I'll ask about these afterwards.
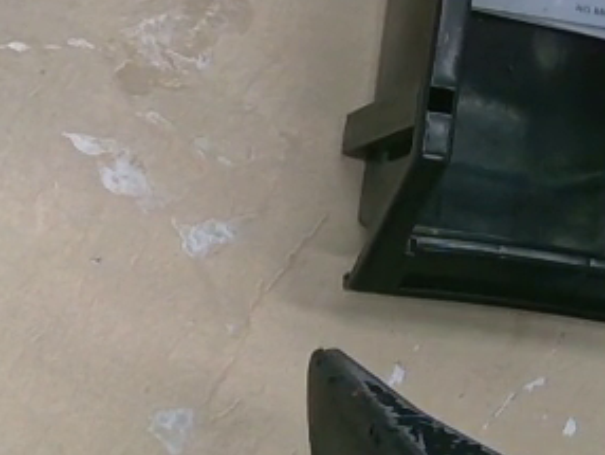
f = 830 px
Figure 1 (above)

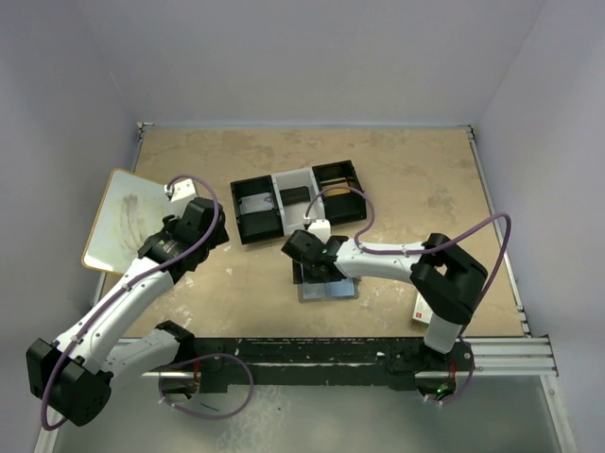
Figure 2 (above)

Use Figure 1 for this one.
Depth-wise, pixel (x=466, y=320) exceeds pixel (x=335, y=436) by 0.197 meters.
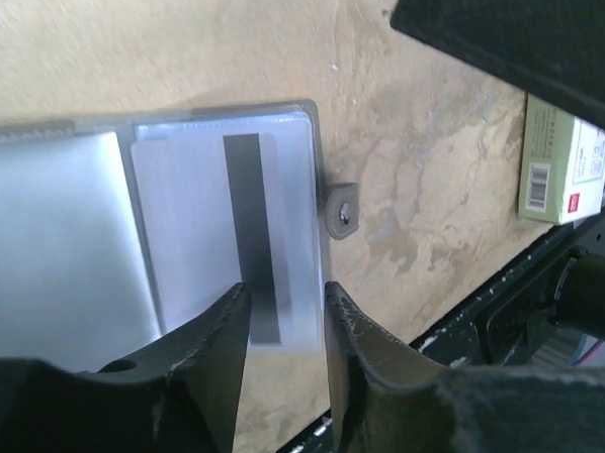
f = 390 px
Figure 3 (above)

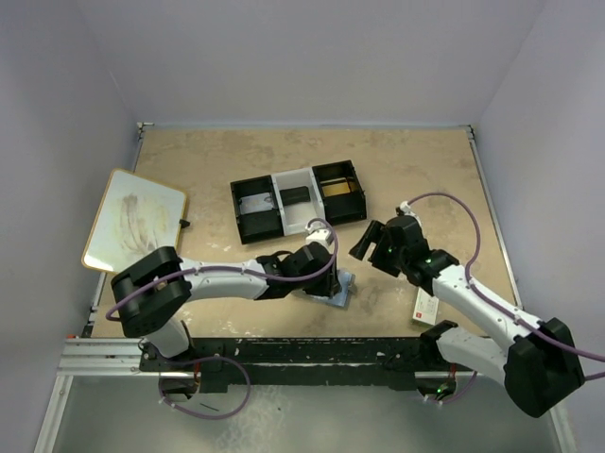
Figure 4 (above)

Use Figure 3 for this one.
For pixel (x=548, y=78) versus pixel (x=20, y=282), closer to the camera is pixel (x=548, y=78).
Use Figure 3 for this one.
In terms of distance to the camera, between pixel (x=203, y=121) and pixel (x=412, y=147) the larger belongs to pixel (x=412, y=147).
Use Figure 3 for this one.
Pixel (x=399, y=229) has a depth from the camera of 0.229 meters.
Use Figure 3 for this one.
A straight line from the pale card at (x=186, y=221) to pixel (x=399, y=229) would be 0.126 meters long.
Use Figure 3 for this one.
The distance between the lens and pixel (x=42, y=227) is 0.134 meters.
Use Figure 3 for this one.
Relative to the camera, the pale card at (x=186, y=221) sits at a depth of 0.154 meters.
